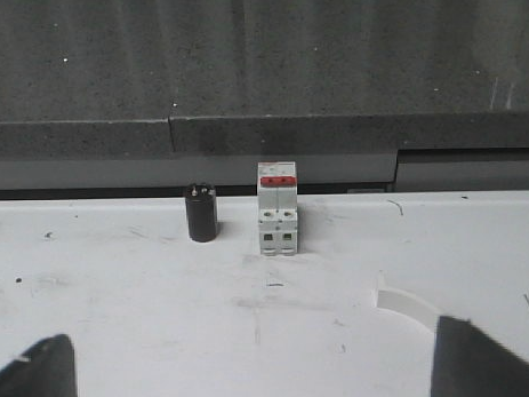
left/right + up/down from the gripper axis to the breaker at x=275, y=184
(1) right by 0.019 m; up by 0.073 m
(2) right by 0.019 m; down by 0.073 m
2
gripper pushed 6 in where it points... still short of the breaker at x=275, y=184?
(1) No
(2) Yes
2
